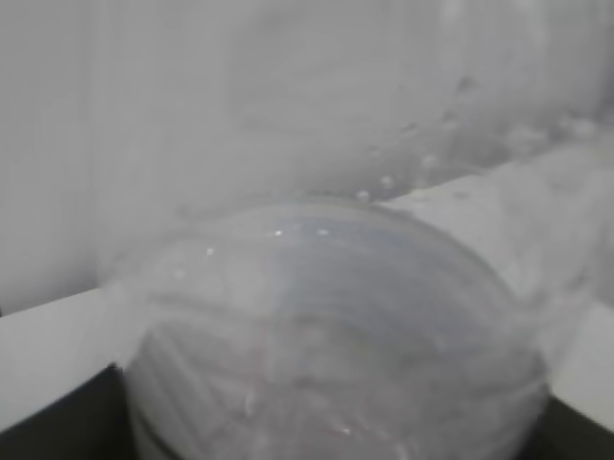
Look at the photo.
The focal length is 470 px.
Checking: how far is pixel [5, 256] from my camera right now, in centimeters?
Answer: 25.3 centimeters
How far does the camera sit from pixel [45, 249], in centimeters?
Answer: 26.4 centimeters
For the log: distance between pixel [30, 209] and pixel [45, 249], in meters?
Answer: 0.024 meters
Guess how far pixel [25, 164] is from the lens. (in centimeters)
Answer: 24.8 centimeters
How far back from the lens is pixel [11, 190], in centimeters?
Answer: 24.9 centimeters
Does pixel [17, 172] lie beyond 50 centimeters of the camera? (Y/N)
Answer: N
